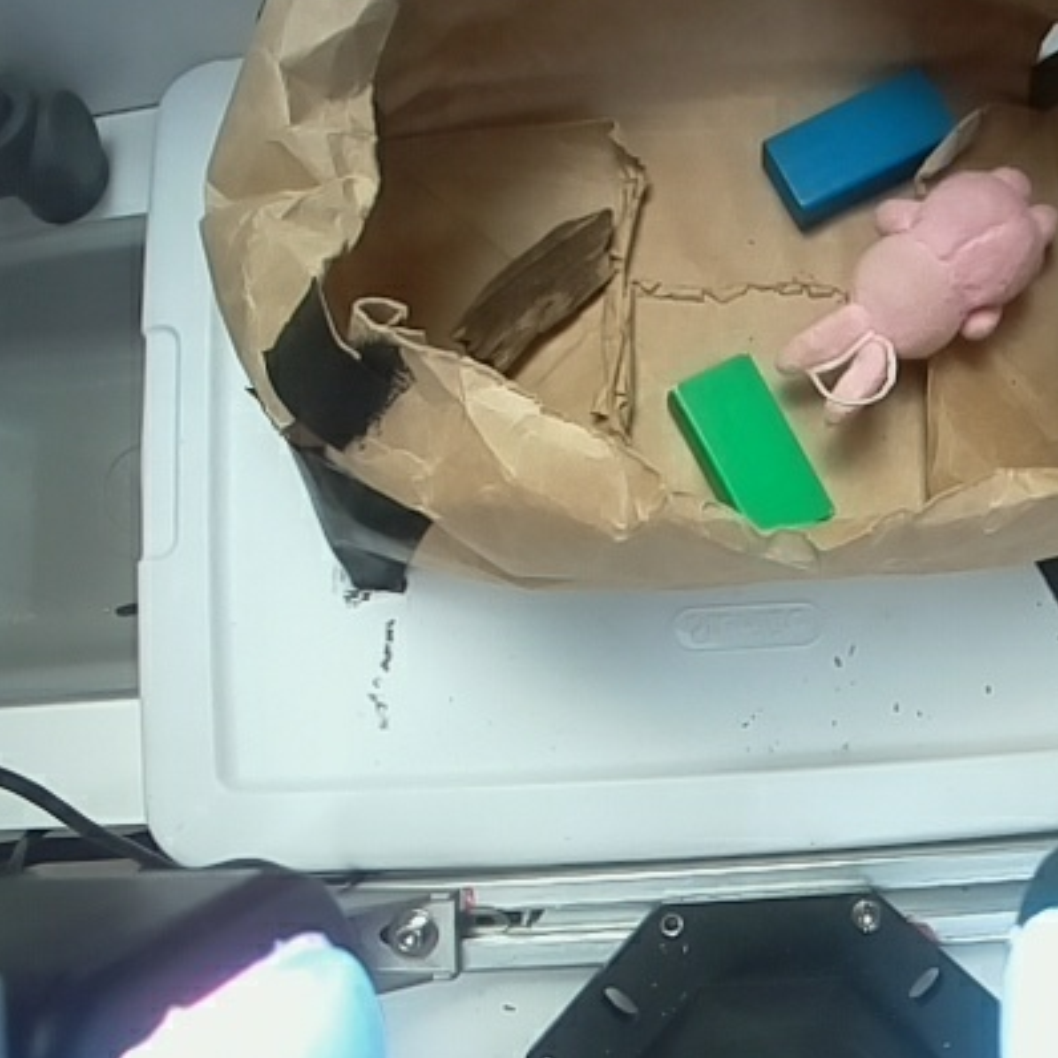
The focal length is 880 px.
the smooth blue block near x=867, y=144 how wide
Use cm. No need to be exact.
3 centimeters

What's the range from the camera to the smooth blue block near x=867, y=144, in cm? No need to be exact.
29 centimeters

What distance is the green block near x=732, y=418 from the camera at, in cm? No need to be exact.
28 centimeters

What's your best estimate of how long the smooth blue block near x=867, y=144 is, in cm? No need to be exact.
6 centimeters

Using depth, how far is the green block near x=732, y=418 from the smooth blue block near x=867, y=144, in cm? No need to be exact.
11 centimeters

